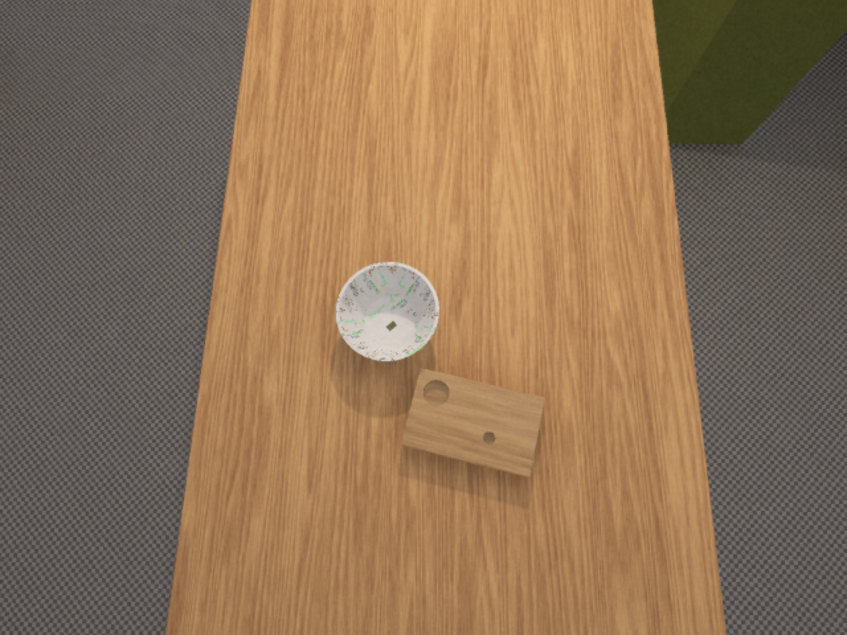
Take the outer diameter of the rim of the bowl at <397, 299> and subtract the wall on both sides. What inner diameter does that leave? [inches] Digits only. 5.0
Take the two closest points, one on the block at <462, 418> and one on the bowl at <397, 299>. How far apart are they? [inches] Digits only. 1.0
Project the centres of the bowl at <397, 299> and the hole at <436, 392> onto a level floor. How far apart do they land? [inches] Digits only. 4.8
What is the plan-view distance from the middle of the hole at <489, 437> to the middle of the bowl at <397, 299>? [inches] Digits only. 8.1
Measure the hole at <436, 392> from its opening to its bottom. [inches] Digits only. 0.4
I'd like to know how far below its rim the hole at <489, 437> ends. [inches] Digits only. 0.3
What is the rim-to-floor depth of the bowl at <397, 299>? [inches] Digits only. 2.0
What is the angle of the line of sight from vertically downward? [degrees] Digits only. 16
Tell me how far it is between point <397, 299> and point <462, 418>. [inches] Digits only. 7.5
